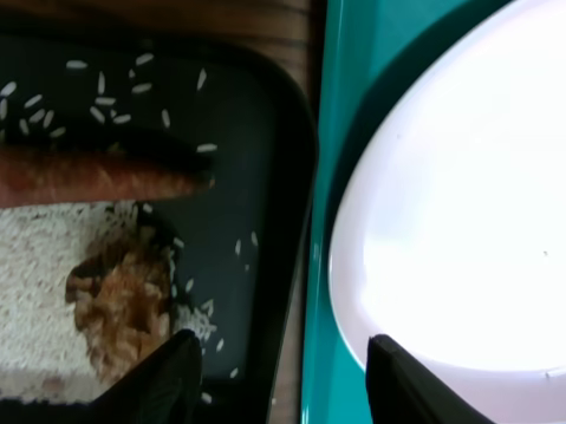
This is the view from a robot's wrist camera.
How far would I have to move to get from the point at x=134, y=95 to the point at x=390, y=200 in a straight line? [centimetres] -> 9.4 cm
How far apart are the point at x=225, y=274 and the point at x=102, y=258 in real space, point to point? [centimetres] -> 4.8 cm
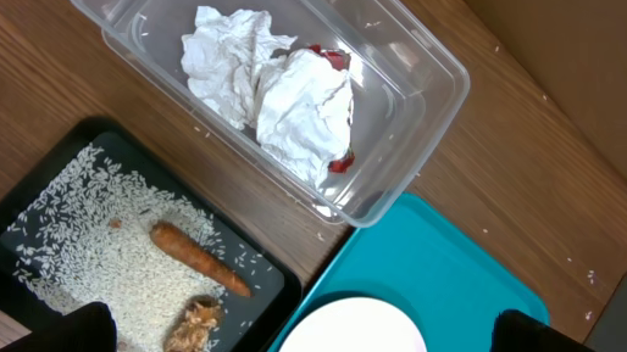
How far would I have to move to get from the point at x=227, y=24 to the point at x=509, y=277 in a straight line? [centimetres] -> 45.2 cm
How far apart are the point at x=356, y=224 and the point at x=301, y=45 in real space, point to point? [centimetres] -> 21.3 cm
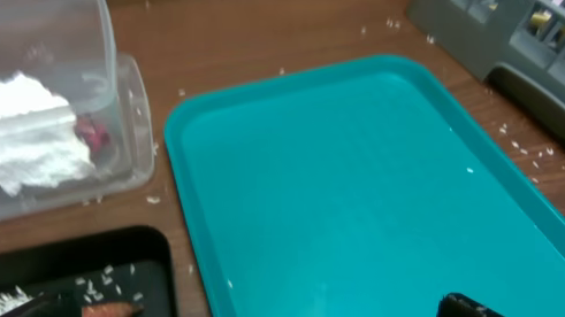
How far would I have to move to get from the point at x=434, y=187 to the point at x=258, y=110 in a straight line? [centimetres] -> 19.1 cm
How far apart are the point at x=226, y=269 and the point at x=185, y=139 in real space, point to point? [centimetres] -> 14.4 cm
